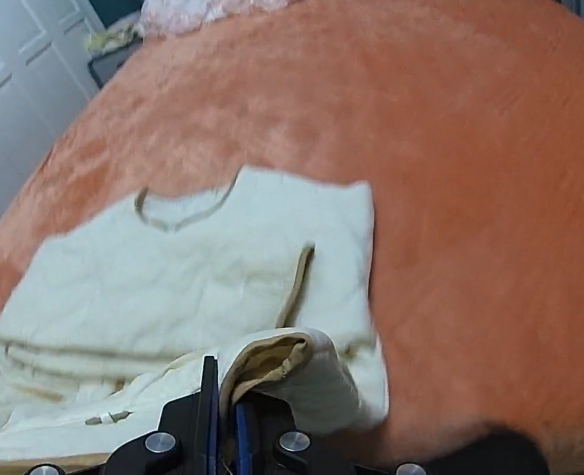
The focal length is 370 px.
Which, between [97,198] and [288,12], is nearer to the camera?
[97,198]

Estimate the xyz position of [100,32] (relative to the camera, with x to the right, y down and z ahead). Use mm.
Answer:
(-1118, -1330, 1878)

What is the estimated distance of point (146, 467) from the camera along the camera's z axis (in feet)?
0.21

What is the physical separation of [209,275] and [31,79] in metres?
1.77

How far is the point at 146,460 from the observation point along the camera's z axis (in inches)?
2.56

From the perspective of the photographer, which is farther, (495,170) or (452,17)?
(452,17)

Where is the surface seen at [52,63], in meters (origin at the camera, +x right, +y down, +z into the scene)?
(-1.222, -0.989, 1.556)

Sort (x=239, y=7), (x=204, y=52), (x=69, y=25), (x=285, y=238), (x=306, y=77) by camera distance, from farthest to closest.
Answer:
(x=69, y=25) → (x=239, y=7) → (x=204, y=52) → (x=306, y=77) → (x=285, y=238)

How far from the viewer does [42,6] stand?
1.45 m

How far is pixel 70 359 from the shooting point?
34.2 cm

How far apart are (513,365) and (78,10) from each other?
2.58 metres

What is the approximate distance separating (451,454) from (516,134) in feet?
1.48

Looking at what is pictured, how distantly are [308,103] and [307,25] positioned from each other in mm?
526

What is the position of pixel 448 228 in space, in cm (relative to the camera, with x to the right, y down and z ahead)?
(17.7, -1.3, 39.7)

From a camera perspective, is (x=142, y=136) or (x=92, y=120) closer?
(x=142, y=136)

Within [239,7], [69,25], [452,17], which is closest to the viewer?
[452,17]

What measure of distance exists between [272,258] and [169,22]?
1.46m

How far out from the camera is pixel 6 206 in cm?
127.9

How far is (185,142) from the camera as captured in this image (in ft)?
2.24

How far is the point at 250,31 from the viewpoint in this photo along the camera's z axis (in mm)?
1113

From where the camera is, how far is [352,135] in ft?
1.83

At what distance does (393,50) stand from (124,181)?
0.64 metres

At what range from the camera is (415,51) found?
0.73 m
